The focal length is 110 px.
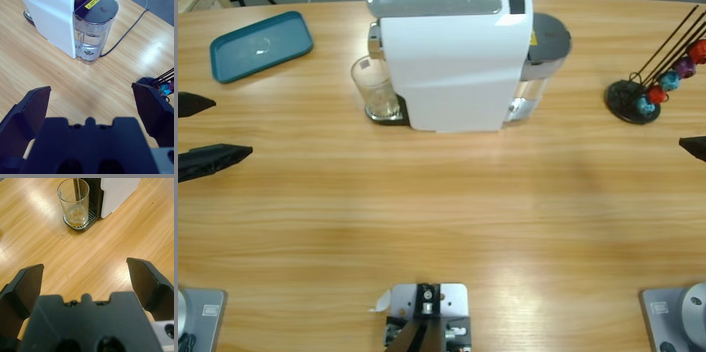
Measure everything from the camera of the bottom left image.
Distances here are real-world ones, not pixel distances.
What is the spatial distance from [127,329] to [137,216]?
0.394m

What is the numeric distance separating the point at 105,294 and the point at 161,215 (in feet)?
1.027

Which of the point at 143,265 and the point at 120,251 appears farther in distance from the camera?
the point at 120,251

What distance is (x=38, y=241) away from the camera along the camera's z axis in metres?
0.336

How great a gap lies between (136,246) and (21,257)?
346 mm

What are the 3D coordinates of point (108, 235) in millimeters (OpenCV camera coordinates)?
(65, -89, 339)

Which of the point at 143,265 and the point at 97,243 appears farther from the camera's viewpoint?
the point at 97,243

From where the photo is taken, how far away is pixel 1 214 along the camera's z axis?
371 mm

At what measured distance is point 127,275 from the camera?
0.300m

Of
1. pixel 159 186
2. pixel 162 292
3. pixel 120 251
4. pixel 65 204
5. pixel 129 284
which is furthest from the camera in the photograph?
pixel 159 186

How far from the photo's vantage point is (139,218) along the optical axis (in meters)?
0.357

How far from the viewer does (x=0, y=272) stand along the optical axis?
12.07 inches

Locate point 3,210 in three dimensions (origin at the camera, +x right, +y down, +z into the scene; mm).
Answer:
(-290, -190, 375)

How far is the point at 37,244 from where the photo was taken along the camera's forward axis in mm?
333

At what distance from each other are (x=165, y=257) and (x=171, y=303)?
0.306m

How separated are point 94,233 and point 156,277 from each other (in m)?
0.288

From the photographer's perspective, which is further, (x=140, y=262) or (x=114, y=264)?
(x=114, y=264)

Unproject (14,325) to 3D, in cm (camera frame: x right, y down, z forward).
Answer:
(-5.1, 4.2, 7.2)

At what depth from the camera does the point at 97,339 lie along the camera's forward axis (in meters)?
0.039

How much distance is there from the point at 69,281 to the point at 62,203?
0.633 feet

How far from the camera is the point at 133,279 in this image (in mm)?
105

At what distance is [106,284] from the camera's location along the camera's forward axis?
11.55 inches

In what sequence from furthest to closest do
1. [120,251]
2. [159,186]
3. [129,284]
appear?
[159,186] → [120,251] → [129,284]
